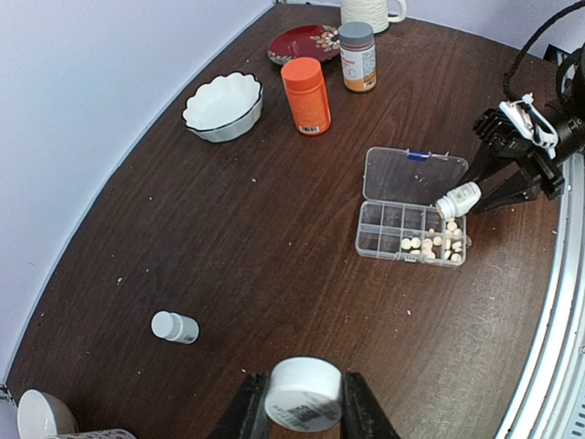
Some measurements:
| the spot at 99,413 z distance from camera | 12.6 inches. |
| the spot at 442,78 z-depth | 17.7 inches. |
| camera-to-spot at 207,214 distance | 16.5 inches. |
